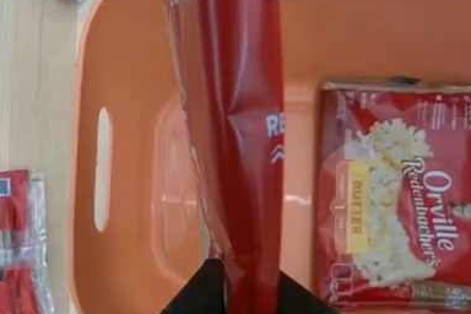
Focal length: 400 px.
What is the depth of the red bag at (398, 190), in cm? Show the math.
True span ≈ 14.4 cm
Edges: (396, 307), (401, 85)
Apparent span = √((401 − 396)² + (307 − 85)²) = 222 px
Depth = focal length × true span ÷ apparent span = 400 × 14.4 ÷ 222 = 25.9 cm
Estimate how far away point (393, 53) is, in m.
0.24
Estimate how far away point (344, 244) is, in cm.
25.8
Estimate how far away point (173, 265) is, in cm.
27.0
